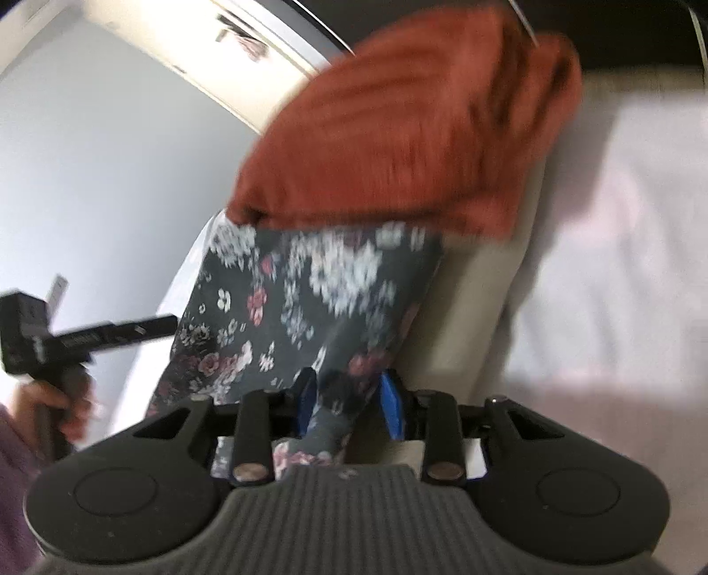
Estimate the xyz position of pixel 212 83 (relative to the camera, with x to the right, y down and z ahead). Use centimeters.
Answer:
(-86.1, -132.8, 159.4)

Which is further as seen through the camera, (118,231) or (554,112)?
(118,231)

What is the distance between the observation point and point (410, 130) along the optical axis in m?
0.16

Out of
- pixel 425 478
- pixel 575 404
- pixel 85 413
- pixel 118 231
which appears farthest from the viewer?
pixel 118 231

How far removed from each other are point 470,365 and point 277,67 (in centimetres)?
171.9

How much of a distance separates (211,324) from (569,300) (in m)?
0.29

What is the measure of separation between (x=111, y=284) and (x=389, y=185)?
2.01m

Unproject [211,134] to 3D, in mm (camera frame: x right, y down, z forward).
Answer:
(-912, -1060, 1820)

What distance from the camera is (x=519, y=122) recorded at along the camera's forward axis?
0.15 meters

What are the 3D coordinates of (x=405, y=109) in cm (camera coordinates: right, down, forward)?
(3.3, -11.2, 17.1)

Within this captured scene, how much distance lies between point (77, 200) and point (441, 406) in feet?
7.06

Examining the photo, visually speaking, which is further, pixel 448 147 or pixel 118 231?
pixel 118 231

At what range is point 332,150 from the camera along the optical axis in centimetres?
19.2

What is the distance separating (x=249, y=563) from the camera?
3.3 centimetres

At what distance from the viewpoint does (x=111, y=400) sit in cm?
157.0

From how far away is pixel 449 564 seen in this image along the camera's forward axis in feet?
0.11

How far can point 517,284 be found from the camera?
0.20 m

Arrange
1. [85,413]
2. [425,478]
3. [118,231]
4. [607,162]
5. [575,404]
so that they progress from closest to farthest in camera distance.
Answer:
[425,478]
[575,404]
[607,162]
[85,413]
[118,231]

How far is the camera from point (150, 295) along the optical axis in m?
1.73

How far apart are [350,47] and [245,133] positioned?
3.525ft

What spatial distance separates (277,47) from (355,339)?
5.273ft

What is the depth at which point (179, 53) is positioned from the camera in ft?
4.45

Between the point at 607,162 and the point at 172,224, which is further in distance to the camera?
the point at 172,224
